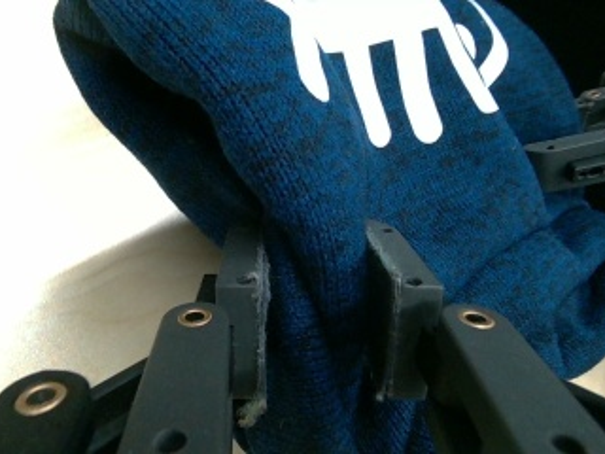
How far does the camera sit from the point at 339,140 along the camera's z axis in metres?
0.092

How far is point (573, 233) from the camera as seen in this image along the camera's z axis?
187mm

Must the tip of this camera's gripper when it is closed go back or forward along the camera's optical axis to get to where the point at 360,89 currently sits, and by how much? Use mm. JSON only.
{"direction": "forward", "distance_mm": 34}

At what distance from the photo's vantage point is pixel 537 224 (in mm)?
177

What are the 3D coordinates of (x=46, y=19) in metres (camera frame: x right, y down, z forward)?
(-0.123, -0.100, 0.188)

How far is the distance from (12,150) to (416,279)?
0.508 feet

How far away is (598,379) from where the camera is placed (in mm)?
273

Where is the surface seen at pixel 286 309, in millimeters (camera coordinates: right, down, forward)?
(-4, 18, 90)

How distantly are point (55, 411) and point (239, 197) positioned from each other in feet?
0.200

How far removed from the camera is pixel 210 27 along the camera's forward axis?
0.253 ft

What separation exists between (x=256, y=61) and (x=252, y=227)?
0.038 m

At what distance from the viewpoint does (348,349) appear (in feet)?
0.302

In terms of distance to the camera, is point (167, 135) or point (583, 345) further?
point (583, 345)

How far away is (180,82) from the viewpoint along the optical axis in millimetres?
77

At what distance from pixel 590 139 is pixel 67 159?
0.217 metres

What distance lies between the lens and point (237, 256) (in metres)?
0.085

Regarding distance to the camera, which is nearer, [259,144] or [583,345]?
[259,144]

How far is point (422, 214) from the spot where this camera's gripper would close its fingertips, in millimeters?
62

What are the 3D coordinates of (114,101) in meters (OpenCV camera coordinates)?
(-0.042, -0.028, 0.089)

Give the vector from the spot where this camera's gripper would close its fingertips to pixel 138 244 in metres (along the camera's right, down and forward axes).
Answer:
(-0.066, 0.000, 0.043)

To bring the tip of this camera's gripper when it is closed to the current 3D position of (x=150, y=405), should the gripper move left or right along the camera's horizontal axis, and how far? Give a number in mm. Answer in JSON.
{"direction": "left", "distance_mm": 21}

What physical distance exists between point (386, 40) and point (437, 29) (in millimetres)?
28

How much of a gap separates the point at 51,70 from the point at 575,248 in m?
0.240

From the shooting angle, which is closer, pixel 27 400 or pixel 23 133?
pixel 27 400

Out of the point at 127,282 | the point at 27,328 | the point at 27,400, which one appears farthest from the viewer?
the point at 127,282

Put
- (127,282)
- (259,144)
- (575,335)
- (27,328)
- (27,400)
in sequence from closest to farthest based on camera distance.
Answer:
(27,400)
(259,144)
(27,328)
(127,282)
(575,335)

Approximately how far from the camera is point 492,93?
7.39 inches
